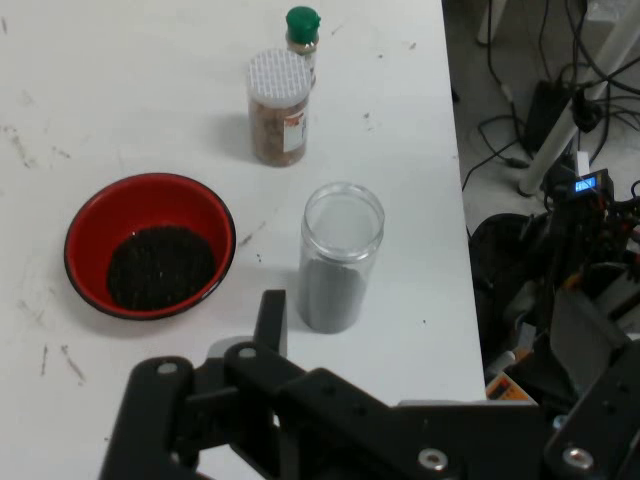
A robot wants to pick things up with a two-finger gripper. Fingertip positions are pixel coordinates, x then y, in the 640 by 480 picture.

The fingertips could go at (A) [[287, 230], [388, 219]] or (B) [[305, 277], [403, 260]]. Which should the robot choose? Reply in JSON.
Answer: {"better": "A", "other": "slips"}

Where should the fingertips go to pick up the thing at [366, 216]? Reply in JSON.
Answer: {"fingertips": [[290, 226], [391, 244]]}

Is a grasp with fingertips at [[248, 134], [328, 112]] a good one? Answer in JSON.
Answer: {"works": false, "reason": "slips"}

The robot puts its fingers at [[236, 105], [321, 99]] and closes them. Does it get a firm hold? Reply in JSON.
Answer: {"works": true}

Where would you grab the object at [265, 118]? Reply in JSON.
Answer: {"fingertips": [[237, 92], [320, 94]]}

